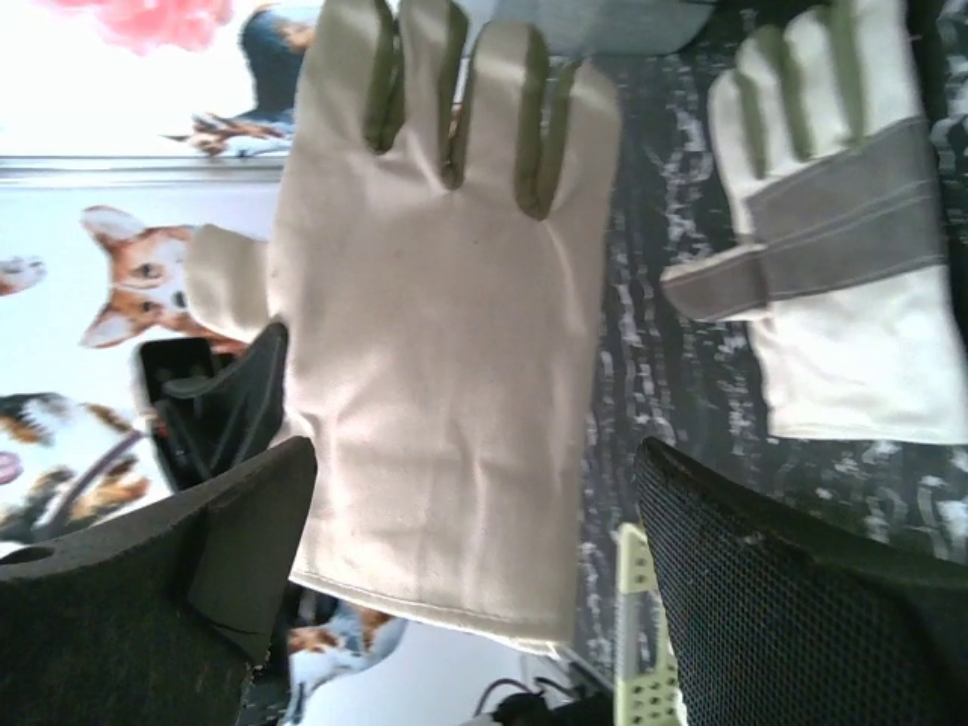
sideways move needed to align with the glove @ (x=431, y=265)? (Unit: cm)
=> That's 1.7 cm to the left.
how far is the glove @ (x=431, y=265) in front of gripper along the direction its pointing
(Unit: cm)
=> It's 8.7 cm.
